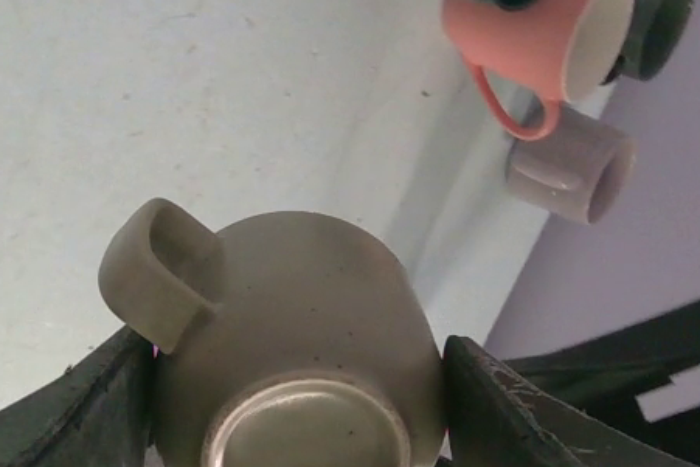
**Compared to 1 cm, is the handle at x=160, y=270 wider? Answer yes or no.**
yes

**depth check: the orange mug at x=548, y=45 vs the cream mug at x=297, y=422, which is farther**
the orange mug

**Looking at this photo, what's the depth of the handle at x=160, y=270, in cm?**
~12.4 cm

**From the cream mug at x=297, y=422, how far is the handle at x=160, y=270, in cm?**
~3.8 cm

